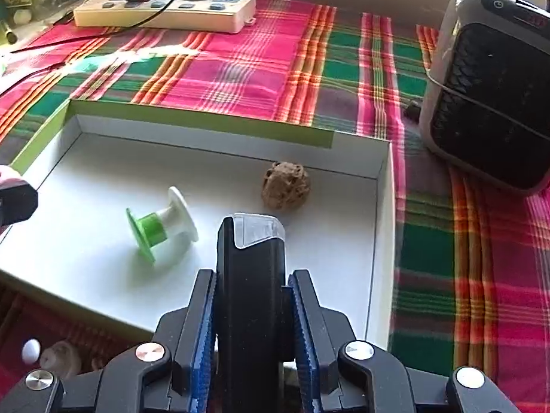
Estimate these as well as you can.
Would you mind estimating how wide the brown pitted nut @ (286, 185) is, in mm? 28 millimetres
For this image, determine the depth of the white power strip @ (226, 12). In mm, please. Depth: 385 millimetres.
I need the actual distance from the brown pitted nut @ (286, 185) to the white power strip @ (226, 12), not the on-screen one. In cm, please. Close to 26.9 centimetres.
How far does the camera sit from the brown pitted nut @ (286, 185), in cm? I'd say 20.8 centimetres.
